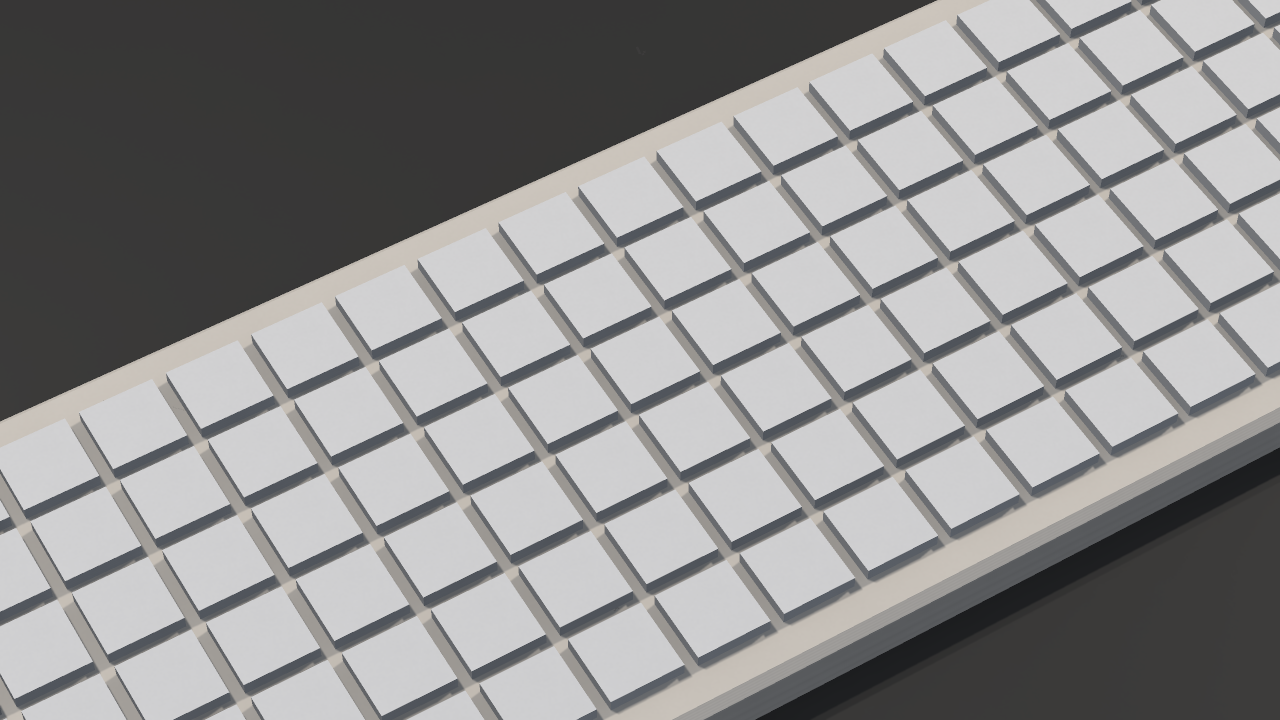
Depth of the keyboard at pixel (688, 396) from the viewer?

25.7 inches

Compute the depth of the spot at pixel (1096, 682) in camera coordinates.

24.9 inches

How far is the spot at pixel (29, 620) away from the keyboard at pixel (688, 396)?

5.3 inches

Find the depth of the spot at pixel (1025, 524).

25.1 inches

For this image, determine the depth of the spot at pixel (676, 153).

27.2 inches

Straight-line distance, the spot at pixel (334, 549) to the spot at pixel (1096, 682)?

5.9 inches

